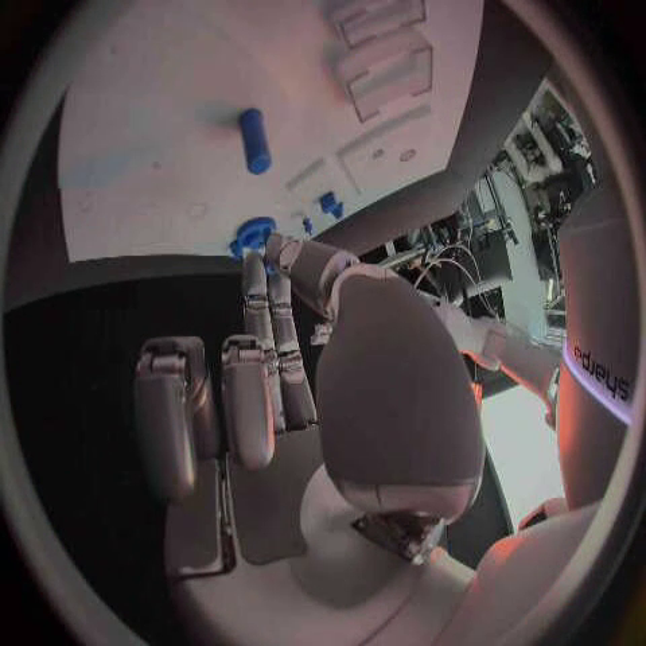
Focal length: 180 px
- farther of the peg located at (253, 141) and pixel (466, 238): pixel (466, 238)
- sensor-to-pixel (388, 201) distance (cm): 31.7
- measured depth of pixel (365, 146) (cm): 15.7
- measured depth of pixel (382, 209) (cm): 34.7
- pixel (191, 211) camera range (cm): 15.6
